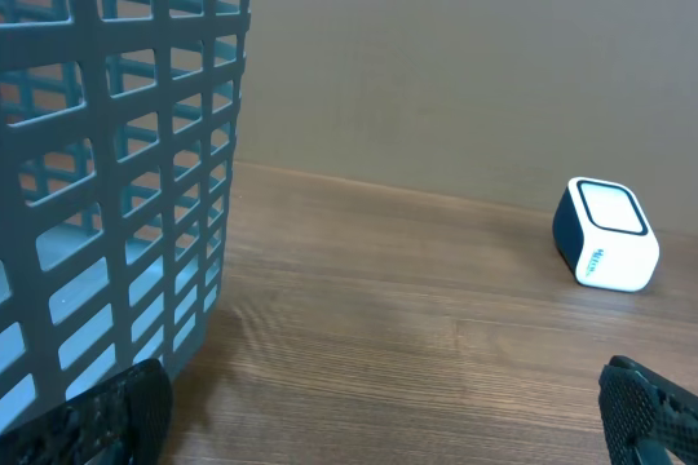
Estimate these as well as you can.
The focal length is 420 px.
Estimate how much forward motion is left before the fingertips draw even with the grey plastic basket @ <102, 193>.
0.061 m
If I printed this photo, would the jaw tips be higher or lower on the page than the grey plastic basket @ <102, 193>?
lower
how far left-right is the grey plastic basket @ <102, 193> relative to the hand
0.095 m to the left
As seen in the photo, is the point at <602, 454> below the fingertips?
yes
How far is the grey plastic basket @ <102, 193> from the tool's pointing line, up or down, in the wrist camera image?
0.023 m up
